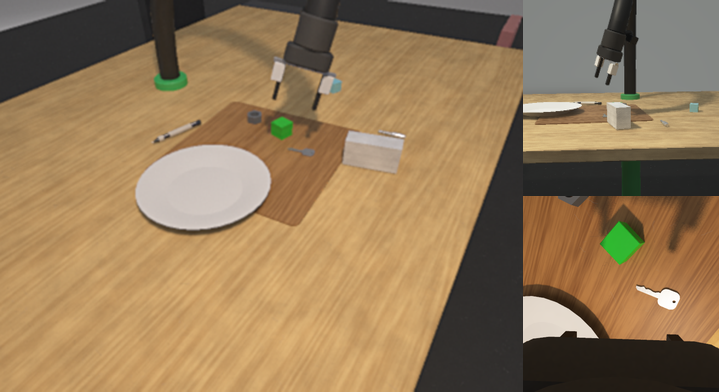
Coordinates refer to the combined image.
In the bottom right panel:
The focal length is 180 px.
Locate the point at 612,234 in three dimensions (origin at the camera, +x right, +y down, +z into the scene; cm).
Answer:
(-0.9, -6.4, 19.1)

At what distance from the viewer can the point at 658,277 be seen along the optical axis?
22.4 cm

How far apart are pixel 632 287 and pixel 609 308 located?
4.6 centimetres

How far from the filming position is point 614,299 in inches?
9.81

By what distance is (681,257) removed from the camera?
0.687ft

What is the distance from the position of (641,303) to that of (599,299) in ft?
0.204

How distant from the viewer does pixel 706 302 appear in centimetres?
21.7

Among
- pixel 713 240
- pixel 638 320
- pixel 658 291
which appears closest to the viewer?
pixel 713 240

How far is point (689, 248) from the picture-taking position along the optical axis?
20.4 cm

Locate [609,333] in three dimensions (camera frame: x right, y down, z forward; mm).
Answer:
(-18, 60, 269)

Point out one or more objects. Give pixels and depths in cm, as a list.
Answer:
- key [663,297]: 22.6 cm
- block [622,242]: 19.1 cm

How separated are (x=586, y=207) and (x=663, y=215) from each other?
95mm

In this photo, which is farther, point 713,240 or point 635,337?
point 635,337

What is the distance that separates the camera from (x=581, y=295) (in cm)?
26.3

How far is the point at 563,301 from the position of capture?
0.903 ft

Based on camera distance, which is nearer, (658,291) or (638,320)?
(658,291)

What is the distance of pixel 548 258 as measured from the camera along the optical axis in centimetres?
25.9

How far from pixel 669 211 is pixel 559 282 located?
179 millimetres
